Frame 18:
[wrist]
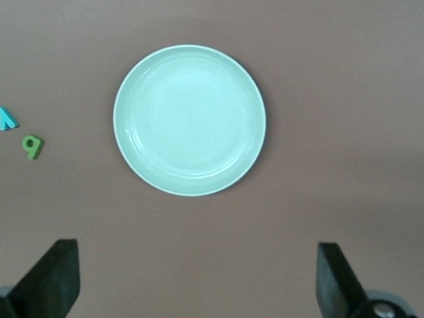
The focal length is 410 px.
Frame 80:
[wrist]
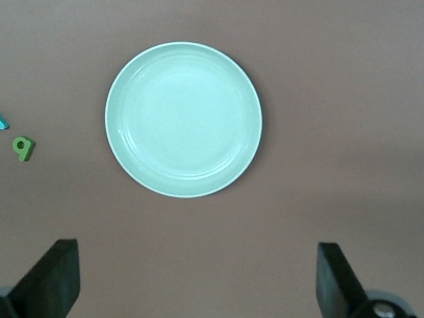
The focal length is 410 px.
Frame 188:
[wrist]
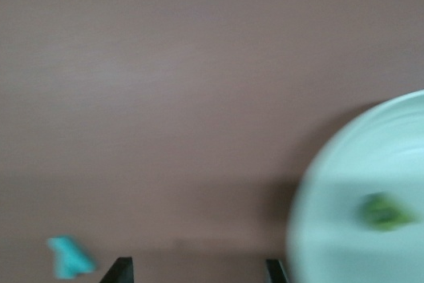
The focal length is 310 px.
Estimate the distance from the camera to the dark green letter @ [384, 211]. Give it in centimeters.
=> about 22.0 centimetres
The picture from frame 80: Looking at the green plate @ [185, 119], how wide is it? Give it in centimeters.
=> about 20.0 centimetres
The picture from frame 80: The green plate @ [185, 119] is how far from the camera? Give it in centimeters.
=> about 53.0 centimetres
